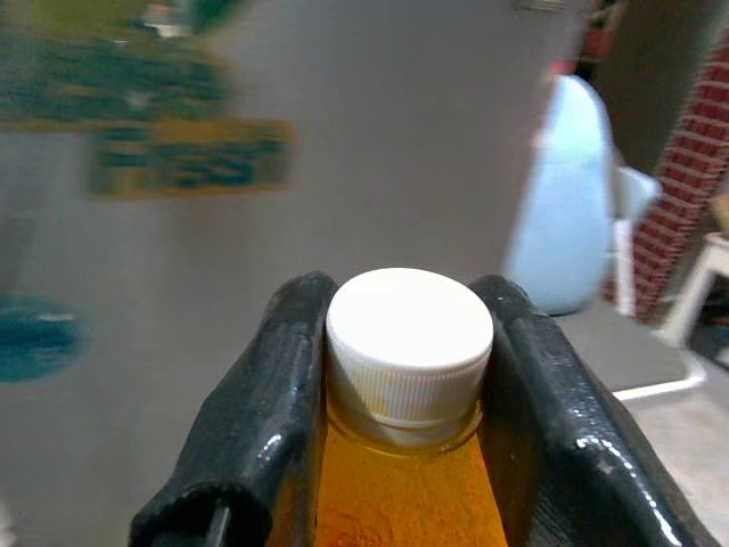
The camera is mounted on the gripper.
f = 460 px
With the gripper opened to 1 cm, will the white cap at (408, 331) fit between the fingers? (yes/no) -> No.
